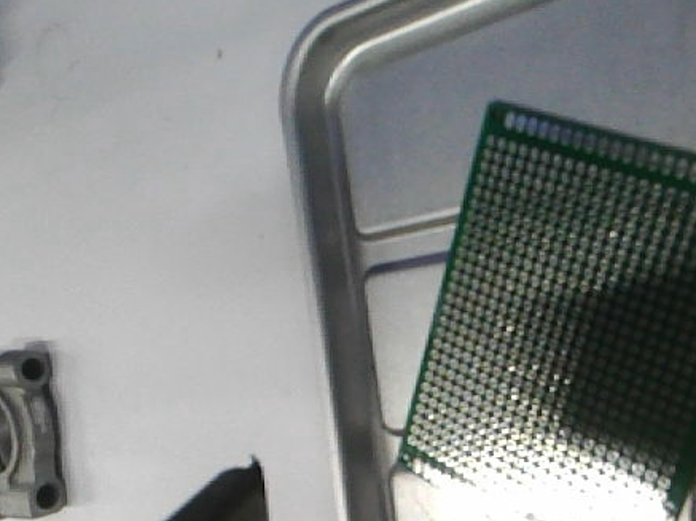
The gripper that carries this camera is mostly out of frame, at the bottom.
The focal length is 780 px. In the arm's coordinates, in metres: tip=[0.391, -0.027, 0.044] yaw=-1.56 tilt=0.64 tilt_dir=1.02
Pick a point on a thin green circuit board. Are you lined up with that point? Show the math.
Thin green circuit board: at (607, 265)
Where the gripper would land if lowered vertically: (584, 468)
Gap right in the image ≈ 0.006 m
Gap up in the image ≈ 0.038 m
Image right, in the arm's axes = (cos(yaw), sin(yaw)) = (cos(-1.56), sin(-1.56)) = (0.011, -1.000)
Image up, in the arm's axes = (-sin(yaw), cos(yaw)) = (1.000, 0.011)
Move = gap right × image right + gap up × image up = 0.006 × (0.011, -1.000) + 0.038 × (1.000, 0.011) = (0.038, -0.006) m
New position = tip + move = (0.391, -0.027) + (0.038, -0.006) = (0.429, -0.033) m
Length of the move = √(0.038² + (-0.006)²) = 0.038 m
Lined up (within 0.02 m)? 0.038 ≥ 0.02, so no
